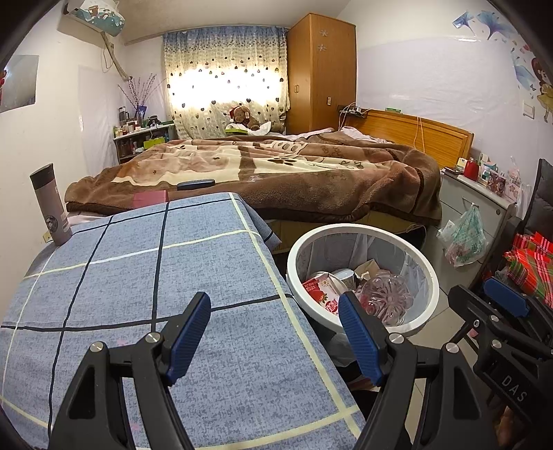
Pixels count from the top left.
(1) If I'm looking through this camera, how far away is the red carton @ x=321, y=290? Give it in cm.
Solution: 29 cm.
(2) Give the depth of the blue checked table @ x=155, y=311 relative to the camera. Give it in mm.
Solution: 219 mm.
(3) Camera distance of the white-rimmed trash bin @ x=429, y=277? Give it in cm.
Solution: 26 cm.
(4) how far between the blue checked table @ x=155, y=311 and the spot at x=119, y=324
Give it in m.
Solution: 0.05 m.
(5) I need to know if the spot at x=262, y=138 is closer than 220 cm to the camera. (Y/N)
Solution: Y.
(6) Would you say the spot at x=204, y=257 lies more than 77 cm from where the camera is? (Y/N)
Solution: N.
